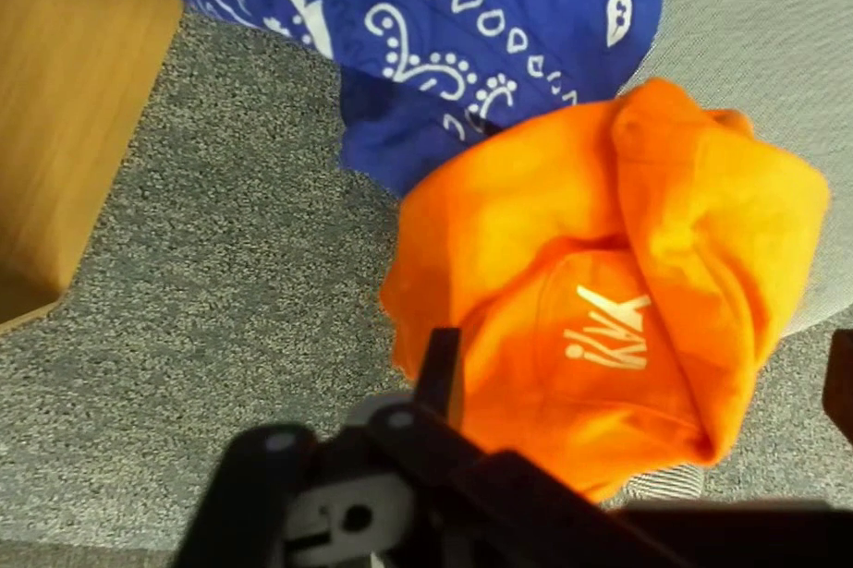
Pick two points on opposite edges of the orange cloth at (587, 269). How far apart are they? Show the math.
Physical size ≈ 12.4 cm
Edges: (413, 189), (769, 353)
Size in pixels = √((769 - 413)² + (353 - 189)²) = 392 px
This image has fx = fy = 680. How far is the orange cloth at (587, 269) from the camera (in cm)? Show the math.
Distance = focal length · physical size / size in pixels = 680 · 12.4 / 392 = 21.5 cm
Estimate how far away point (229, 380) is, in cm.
99.6
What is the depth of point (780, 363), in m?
1.223
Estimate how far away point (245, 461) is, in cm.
10.2
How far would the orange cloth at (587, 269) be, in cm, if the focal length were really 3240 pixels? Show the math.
Distance = focal length · physical size / size in pixels = 3240 · 12.4 / 392 = 102.5 cm
